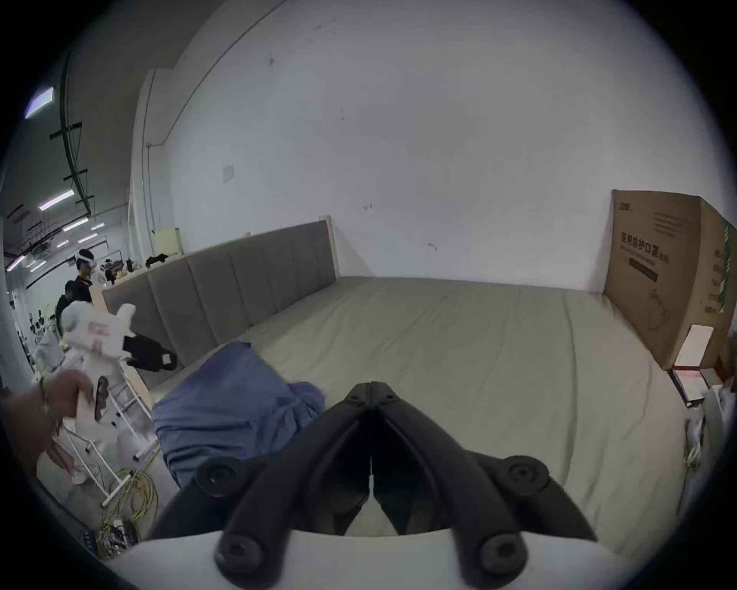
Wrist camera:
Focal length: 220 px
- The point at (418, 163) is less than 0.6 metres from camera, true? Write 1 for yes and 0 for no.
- 0
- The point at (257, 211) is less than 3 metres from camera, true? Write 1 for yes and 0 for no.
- 1
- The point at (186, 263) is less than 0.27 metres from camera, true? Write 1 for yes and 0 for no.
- 0
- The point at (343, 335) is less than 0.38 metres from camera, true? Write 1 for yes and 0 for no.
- 0
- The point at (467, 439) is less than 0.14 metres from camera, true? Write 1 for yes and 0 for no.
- 0
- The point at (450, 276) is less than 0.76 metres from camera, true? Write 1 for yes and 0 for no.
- 0
